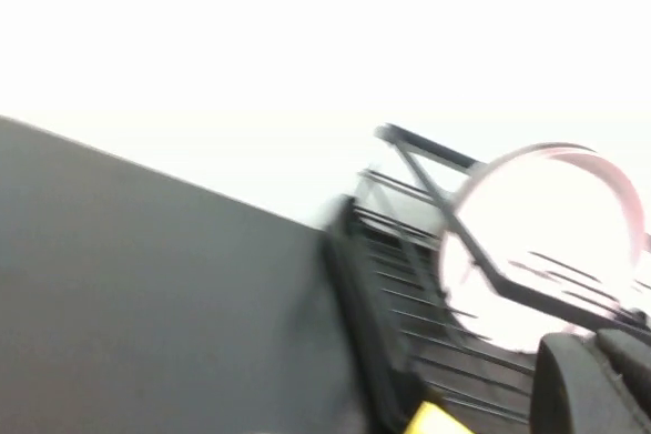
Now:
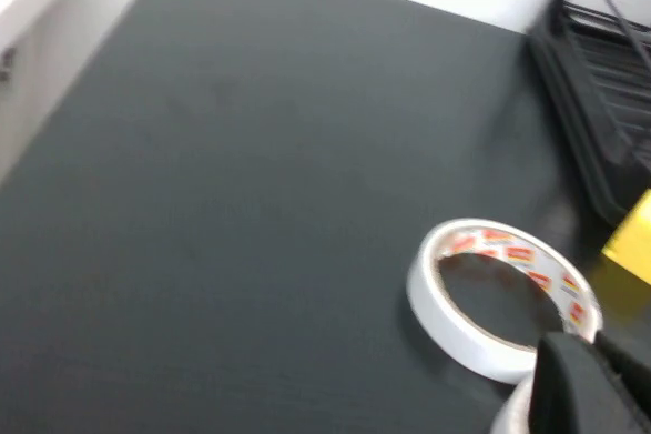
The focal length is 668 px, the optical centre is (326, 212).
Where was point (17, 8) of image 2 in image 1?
out of view
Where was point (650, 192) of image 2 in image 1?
[425, 405]
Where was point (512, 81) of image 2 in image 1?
[310, 278]
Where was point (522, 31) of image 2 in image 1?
[319, 228]
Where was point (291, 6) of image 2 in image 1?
[93, 191]
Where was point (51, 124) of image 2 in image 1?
out of view
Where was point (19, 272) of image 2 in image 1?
out of view
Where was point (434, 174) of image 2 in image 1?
[227, 382]
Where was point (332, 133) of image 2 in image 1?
[121, 336]
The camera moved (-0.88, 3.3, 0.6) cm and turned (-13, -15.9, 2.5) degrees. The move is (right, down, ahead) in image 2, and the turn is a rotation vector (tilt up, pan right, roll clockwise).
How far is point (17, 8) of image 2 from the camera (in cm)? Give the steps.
Match in image 1: out of view, so can't triangulate
Depth by eye ≈ 46.3 cm
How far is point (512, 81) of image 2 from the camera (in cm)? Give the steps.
Match in image 1: (310, 278)
Lens distortion: small
With the camera's turn undone = (310, 278) rotated by (13, 15.9, -2.5) degrees = (500, 121)
Disparity in y = 121 - 81 = 40 px
Pixels from centre = 121 - 212 = -91 px
Depth = (focal length * move down - pixels from centre * move ahead) / disparity = (668 * 3.3 - (-91) * 0.6) / 40 = (2204.4 - (-54.6)) / 40 = 2259 / 40 = 56.5 cm
